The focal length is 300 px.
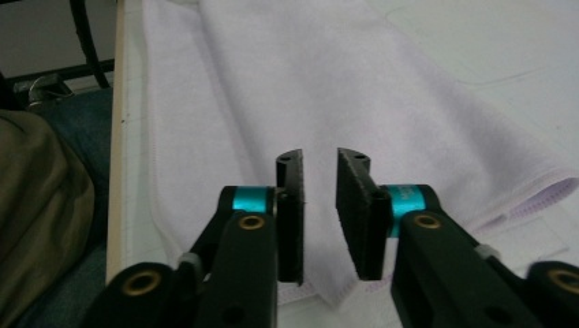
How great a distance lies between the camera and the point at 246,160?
20.5cm

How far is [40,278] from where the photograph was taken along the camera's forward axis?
243mm

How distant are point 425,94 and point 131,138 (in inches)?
9.00

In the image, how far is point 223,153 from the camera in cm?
21.0

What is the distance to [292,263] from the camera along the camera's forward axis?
0.084 m

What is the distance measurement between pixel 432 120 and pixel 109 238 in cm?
22.7

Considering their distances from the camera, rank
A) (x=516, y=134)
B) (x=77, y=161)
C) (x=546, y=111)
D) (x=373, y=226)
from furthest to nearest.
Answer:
(x=77, y=161), (x=546, y=111), (x=516, y=134), (x=373, y=226)

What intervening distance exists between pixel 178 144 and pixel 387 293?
6.61 inches

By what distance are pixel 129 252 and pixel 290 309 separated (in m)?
0.097

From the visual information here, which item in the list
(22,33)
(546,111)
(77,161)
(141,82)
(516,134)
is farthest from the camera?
(22,33)

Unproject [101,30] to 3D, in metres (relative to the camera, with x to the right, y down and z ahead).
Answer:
(-0.960, -0.689, 1.512)

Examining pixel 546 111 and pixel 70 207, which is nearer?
pixel 546 111

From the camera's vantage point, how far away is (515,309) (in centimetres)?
4.6

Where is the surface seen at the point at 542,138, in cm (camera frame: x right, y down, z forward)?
(18.1, -1.8, 20.9)

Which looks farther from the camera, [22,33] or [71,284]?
[22,33]

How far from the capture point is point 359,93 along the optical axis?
0.755 feet

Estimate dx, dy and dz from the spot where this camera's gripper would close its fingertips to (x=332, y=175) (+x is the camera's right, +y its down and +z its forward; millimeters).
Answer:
(19, -1, 79)

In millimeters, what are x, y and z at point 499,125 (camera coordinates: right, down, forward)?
(136, -26, 190)

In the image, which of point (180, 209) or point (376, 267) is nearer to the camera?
point (376, 267)

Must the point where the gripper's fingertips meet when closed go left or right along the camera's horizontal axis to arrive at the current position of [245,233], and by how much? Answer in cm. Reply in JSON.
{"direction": "left", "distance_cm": 1.9}

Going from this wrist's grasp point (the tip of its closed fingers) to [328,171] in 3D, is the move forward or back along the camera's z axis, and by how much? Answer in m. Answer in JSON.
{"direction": "forward", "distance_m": 0.081}

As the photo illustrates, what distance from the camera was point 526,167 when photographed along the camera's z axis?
166mm

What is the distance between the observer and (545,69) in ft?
0.843

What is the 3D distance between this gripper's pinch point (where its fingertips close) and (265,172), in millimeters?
84

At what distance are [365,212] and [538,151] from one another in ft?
0.504

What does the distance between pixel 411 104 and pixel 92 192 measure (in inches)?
12.77

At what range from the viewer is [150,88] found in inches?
10.15
